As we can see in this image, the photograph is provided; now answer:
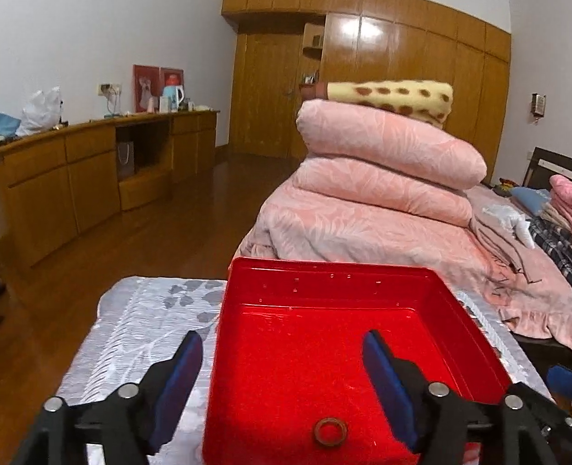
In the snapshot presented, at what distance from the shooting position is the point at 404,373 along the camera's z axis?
79mm

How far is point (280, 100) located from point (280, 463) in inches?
151.47

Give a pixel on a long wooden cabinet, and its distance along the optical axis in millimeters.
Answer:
(90, 177), 1272 millimeters

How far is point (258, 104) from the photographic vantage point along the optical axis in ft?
11.742

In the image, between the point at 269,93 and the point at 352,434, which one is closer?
the point at 352,434

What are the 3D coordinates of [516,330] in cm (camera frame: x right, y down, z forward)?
(74.4, 28.8, 63.3)

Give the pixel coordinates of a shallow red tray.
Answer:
(237, 296)

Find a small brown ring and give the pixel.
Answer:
[329,432]

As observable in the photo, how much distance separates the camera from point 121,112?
1847mm

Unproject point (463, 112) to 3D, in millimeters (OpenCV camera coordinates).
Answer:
(2050, -1460, 2593)

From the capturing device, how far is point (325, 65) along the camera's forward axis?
2796 mm

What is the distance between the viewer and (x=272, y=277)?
31.1cm

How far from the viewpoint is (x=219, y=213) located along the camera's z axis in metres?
1.828

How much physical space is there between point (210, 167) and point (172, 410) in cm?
284.9

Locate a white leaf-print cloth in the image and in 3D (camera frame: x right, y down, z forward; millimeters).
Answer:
(132, 328), at (-169, 101, 261)

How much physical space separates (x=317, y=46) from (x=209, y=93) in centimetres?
142.5

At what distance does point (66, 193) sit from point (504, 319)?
193.4cm

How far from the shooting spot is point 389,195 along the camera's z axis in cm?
84.3

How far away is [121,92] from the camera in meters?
1.771

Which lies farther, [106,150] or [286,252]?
[106,150]

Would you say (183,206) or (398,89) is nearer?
(398,89)
